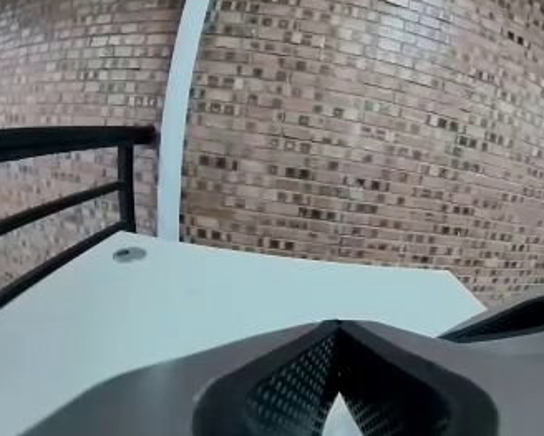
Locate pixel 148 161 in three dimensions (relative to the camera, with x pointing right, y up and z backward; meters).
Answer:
(-0.617, 0.267, -1.223)

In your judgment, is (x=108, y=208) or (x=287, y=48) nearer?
(x=287, y=48)

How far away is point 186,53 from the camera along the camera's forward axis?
0.907 m

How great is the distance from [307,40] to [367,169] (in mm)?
663

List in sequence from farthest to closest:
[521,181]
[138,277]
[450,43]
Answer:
[521,181], [450,43], [138,277]

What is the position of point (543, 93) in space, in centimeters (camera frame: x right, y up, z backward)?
(151.2, 73.2, -79.7)

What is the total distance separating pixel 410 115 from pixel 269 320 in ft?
3.620

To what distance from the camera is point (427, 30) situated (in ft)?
2.800

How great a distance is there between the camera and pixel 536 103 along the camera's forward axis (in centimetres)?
82.6

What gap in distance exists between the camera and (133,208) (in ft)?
3.691

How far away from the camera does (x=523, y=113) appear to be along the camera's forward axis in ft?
2.830

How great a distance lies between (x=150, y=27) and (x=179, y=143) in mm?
643

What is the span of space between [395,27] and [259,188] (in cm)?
100.9

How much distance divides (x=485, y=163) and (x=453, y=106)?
36.2cm

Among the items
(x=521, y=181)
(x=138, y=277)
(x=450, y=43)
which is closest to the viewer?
(x=138, y=277)

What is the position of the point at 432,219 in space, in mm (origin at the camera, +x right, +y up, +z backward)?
(820, -17, -1120)

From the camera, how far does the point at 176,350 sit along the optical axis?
291mm

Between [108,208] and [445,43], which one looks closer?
[445,43]

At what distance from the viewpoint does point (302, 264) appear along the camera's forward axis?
53.0 centimetres

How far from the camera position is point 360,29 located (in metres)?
0.912

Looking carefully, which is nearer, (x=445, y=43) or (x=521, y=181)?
(x=445, y=43)

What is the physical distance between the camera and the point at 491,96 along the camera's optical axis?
34.66 inches

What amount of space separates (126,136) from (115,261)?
71.6 centimetres
